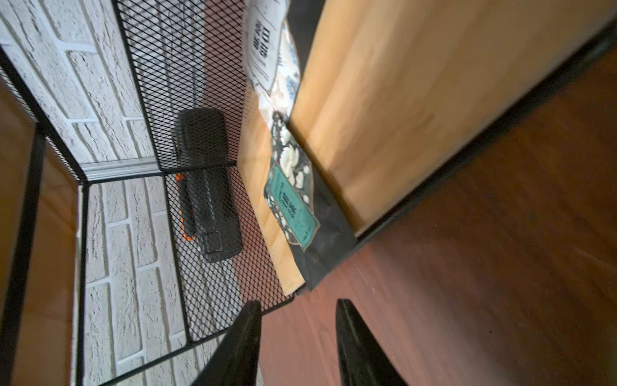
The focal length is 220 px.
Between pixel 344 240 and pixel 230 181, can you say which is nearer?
pixel 344 240

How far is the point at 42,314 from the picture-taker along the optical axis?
0.117 metres

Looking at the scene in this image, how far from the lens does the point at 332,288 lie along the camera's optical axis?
0.154 metres

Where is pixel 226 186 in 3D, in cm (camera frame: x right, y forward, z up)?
(-13.4, 35.1, 1.0)

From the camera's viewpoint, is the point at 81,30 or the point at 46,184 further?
the point at 81,30

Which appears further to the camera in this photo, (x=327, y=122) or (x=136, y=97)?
(x=136, y=97)

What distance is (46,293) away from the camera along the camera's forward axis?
0.122 meters

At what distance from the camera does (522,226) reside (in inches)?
2.53

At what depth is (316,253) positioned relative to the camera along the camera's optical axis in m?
0.138

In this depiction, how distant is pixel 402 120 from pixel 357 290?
0.312 ft

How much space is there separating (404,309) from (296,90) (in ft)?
0.386

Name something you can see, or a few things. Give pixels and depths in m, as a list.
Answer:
- green-label tea bag (291,203): 0.144 m

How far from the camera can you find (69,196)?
0.159 m

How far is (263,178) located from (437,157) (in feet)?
0.486

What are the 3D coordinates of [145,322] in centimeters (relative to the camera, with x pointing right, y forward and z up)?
(-34.8, 45.6, -25.6)

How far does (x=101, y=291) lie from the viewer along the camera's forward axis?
44.6cm

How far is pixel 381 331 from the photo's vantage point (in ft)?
0.397

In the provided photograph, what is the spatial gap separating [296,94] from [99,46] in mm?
437
